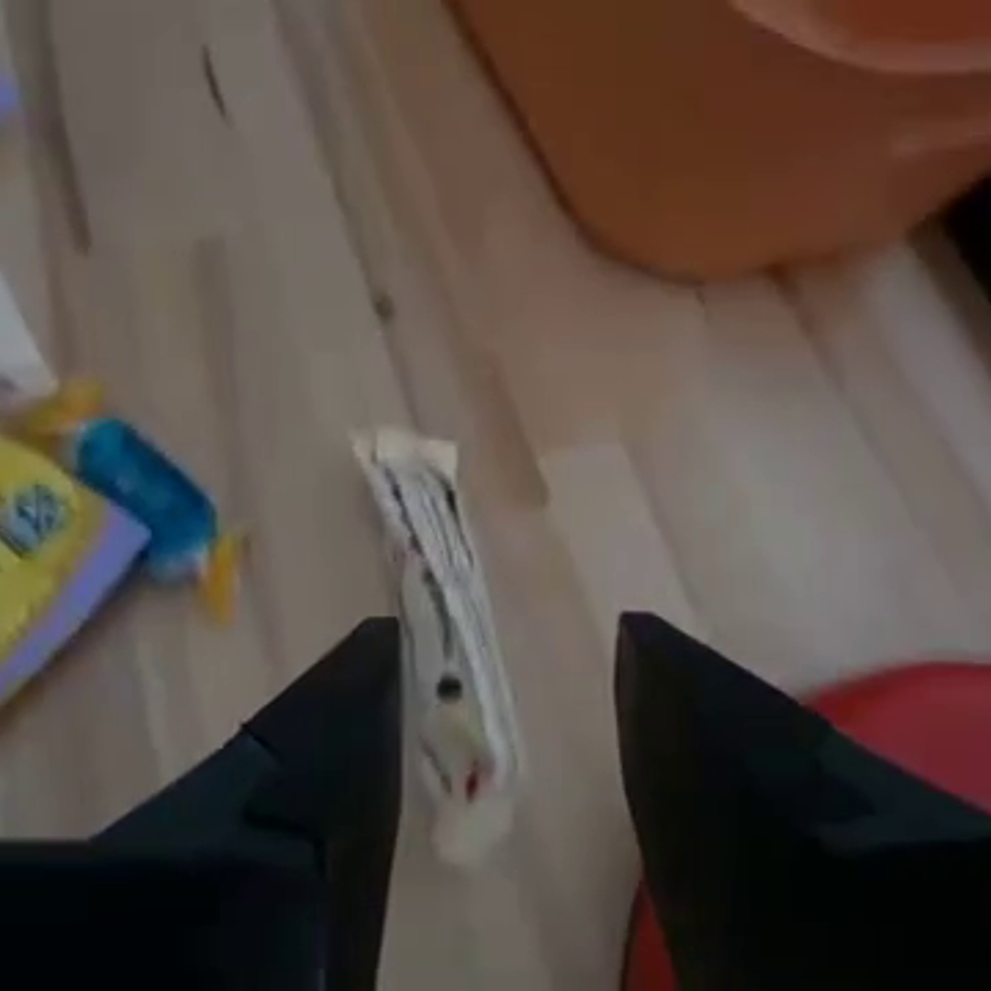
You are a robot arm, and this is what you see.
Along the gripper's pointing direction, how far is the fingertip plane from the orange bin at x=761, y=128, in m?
0.095 m ahead.
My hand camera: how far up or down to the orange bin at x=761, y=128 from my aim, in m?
0.063 m up in the wrist view.
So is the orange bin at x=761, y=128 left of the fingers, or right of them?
Easy: right.
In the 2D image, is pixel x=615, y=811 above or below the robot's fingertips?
Pixel x=615, y=811 appears below the robot's fingertips in the 2D image.
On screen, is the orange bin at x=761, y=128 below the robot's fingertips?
No.
